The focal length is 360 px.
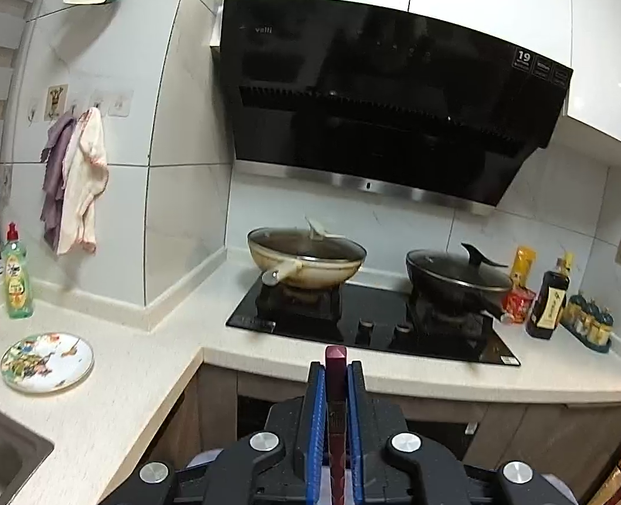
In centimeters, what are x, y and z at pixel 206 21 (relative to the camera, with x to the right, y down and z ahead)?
(-25.9, -56.1, 72.2)

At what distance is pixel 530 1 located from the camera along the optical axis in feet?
2.10

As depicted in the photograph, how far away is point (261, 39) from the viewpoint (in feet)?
2.52

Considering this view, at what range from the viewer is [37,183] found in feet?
2.25

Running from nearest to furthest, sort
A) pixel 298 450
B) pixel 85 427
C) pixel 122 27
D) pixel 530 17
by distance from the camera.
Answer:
pixel 298 450 < pixel 85 427 < pixel 122 27 < pixel 530 17

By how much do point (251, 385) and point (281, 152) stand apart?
70.5 centimetres

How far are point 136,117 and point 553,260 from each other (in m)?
1.46

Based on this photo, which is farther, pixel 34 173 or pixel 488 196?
pixel 488 196

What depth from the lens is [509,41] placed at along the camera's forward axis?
0.68m

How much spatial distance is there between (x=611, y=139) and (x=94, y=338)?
4.665 ft

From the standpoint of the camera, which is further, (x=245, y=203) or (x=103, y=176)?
(x=245, y=203)

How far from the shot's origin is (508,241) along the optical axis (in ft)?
3.93

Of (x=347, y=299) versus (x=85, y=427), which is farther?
(x=347, y=299)

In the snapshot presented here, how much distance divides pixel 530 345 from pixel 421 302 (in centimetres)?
37.4

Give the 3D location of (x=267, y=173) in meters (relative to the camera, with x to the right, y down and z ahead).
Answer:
(-0.144, -0.262, 1.181)

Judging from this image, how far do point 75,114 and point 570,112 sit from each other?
119.3cm

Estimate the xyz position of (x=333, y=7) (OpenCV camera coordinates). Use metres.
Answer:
(0.044, -0.575, 0.702)

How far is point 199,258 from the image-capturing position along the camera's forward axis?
106.0 cm

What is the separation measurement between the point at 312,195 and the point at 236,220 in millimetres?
287

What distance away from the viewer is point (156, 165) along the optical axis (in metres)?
0.69

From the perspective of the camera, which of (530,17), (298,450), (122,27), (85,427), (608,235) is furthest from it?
(608,235)

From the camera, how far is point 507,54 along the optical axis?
2.243 ft

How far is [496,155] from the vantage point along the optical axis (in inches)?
38.10
